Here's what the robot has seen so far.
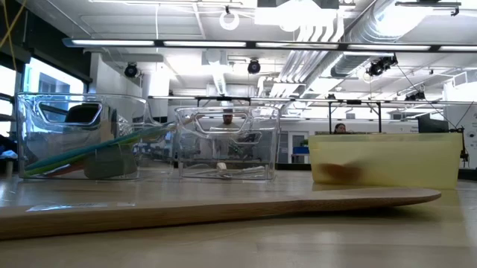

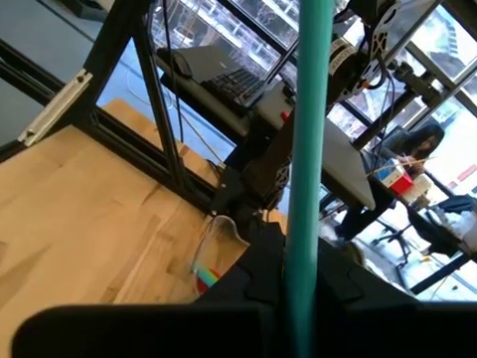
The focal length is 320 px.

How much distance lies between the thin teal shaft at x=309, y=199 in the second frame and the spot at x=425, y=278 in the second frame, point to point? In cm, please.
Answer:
387 cm
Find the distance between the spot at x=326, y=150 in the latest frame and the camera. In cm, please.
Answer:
105 cm
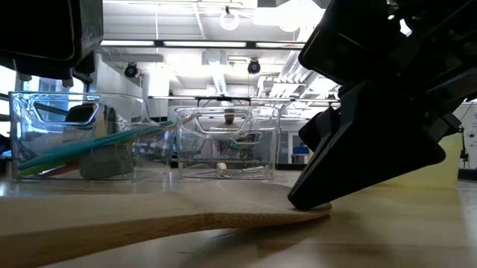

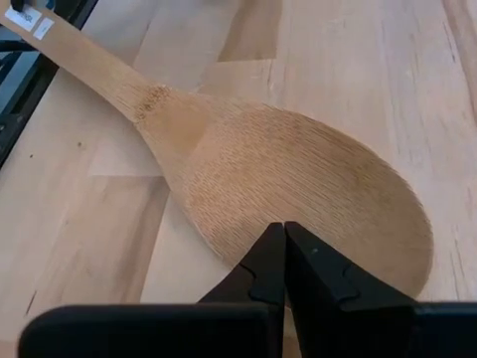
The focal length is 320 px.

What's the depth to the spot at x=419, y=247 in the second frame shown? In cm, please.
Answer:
346 cm
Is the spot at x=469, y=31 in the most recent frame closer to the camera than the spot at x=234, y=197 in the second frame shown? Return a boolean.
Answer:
true
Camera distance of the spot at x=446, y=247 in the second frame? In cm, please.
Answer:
266 cm
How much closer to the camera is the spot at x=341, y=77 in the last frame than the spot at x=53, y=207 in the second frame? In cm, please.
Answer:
36 cm
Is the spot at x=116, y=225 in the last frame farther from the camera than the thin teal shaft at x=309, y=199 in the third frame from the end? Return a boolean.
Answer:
true
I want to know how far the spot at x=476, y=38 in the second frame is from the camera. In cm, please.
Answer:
320 cm
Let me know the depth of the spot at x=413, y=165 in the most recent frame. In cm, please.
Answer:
9 cm
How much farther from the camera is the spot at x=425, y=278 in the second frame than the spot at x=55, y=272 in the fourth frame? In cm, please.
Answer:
316 cm
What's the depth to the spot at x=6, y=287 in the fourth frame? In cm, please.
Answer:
9 cm
